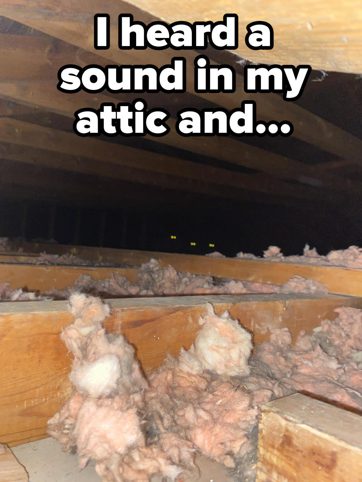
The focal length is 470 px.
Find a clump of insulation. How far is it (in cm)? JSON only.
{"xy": [206, 391], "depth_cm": 51.8}
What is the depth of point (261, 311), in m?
0.628
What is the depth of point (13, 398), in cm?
45.9
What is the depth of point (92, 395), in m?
0.465
